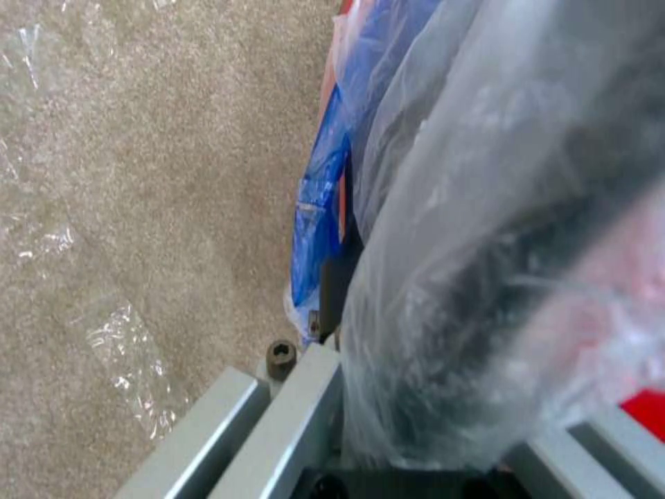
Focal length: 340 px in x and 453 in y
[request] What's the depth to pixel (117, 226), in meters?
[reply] I'd estimate 0.279 m.
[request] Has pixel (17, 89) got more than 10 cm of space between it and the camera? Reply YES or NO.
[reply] YES
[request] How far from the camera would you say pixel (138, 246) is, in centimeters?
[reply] 28.3 cm from the camera.
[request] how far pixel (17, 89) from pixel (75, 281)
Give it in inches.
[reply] approx 4.8 in
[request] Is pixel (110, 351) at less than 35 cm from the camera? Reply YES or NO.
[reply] YES
